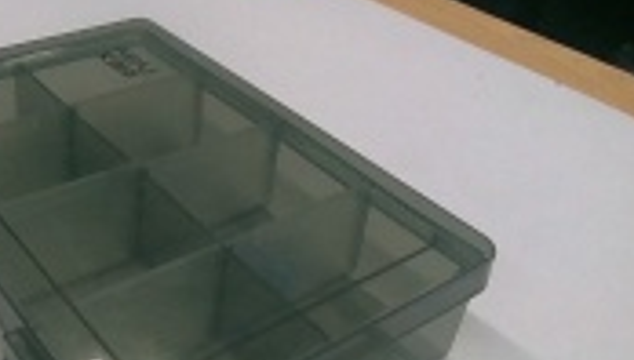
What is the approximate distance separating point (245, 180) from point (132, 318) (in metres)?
0.111

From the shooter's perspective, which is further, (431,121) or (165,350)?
(431,121)

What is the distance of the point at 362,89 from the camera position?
0.430 m

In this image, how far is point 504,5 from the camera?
159.5 centimetres

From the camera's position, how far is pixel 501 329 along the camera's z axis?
0.958ft

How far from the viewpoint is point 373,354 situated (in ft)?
0.719

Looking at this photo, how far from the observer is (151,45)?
350 mm

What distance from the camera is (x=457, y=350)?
27.9cm

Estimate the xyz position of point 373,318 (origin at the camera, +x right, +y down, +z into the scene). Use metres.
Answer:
(0.014, 0.037, 0.218)

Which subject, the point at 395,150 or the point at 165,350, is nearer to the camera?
the point at 165,350

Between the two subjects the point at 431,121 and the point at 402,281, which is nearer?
the point at 402,281

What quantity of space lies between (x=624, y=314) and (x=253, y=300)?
0.509 feet

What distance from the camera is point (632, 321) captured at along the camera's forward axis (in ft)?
1.002

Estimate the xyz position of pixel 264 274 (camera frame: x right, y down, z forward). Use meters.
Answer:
(-0.016, 0.027, 0.232)

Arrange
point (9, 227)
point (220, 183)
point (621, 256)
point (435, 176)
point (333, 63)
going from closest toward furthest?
1. point (9, 227)
2. point (220, 183)
3. point (621, 256)
4. point (435, 176)
5. point (333, 63)

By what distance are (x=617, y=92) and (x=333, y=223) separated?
30.8 cm

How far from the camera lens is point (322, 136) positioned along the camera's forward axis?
29.6 centimetres

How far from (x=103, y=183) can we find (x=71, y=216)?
0.60 inches

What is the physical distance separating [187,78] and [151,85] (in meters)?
0.018

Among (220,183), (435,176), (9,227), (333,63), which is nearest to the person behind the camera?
(9,227)

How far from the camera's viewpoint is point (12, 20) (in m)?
0.442

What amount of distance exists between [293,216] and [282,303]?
0.132 ft

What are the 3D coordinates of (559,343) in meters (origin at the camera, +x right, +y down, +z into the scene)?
(0.082, 0.056, 0.290)
